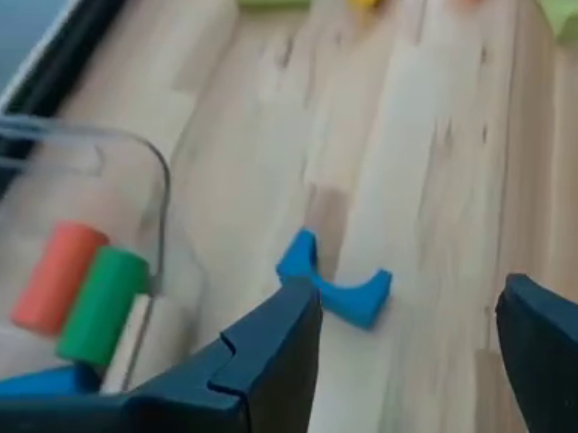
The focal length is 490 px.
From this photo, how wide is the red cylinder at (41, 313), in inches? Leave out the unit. 1.1
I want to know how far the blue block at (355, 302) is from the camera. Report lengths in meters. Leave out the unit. 0.268
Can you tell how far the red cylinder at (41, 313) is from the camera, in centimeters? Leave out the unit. 25.9
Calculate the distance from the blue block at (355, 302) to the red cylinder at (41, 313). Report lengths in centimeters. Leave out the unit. 16.8
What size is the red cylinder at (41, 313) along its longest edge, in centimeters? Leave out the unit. 6.3
